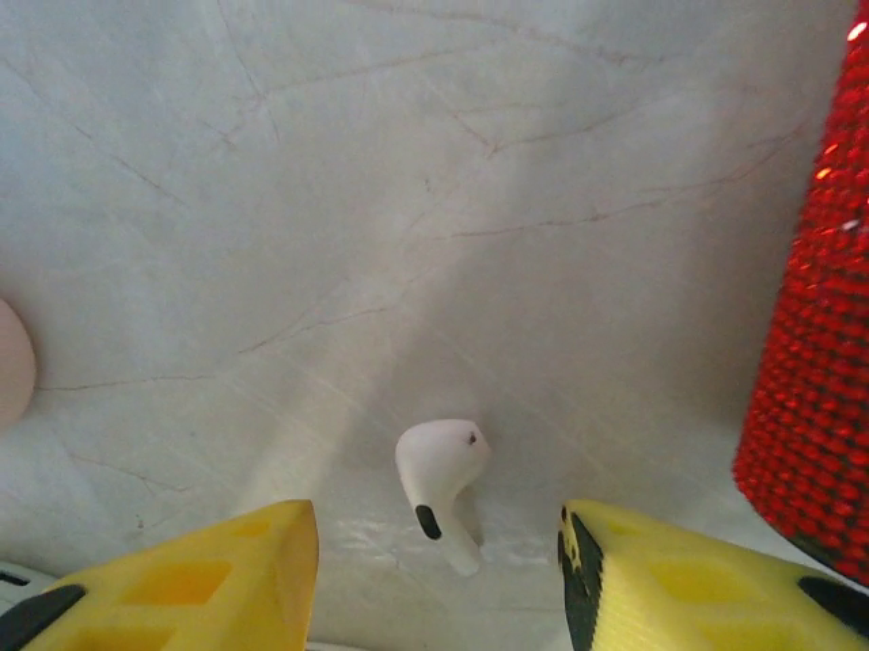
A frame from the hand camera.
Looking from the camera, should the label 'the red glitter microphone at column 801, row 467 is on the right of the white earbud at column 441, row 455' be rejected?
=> no
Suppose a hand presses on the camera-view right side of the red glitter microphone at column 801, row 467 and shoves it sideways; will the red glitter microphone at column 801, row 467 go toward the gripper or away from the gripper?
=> toward the gripper
